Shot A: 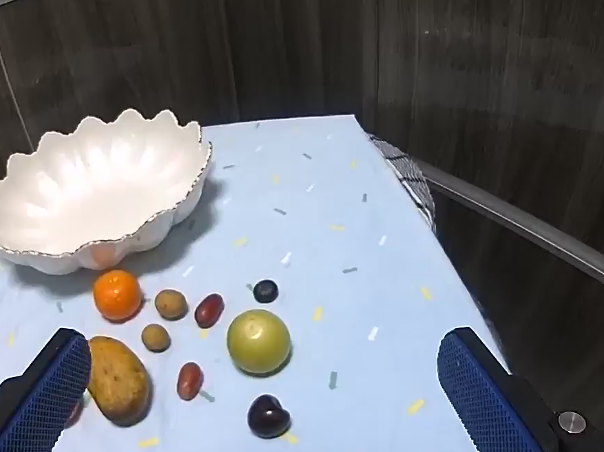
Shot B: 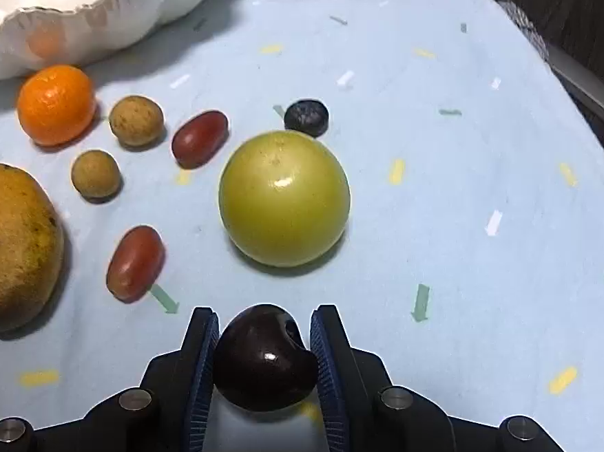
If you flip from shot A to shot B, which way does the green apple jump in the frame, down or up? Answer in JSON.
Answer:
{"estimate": "up"}
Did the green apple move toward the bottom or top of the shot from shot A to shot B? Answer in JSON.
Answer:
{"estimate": "top"}
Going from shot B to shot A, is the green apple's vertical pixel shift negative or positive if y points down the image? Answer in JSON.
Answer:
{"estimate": "positive"}
